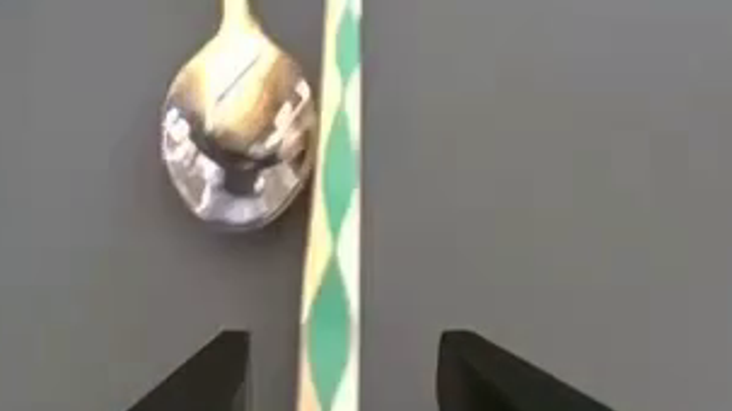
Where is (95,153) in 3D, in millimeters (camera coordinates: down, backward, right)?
(-10, -140, -50)

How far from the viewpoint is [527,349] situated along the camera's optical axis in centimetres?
13.7

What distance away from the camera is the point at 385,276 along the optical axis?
138 millimetres

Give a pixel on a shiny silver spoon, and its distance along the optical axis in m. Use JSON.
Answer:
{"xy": [240, 146], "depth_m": 0.135}

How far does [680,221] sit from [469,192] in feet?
0.12

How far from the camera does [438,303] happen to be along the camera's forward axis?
13.8cm

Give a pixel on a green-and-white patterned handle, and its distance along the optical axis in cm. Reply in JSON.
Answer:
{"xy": [332, 242], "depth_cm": 13.7}

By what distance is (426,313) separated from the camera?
0.14 meters

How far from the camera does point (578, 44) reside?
0.15 meters

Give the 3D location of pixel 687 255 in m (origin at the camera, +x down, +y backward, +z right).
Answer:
(0.009, -0.144, 0.055)

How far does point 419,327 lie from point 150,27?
76 millimetres

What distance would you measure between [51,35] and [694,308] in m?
0.13

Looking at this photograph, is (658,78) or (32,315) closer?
(32,315)

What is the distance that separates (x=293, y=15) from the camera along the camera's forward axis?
0.493 feet

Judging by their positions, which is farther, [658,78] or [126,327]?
[658,78]

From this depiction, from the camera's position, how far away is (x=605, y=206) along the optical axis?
145 mm

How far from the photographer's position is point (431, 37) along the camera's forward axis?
5.96 inches

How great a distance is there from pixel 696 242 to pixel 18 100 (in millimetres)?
126
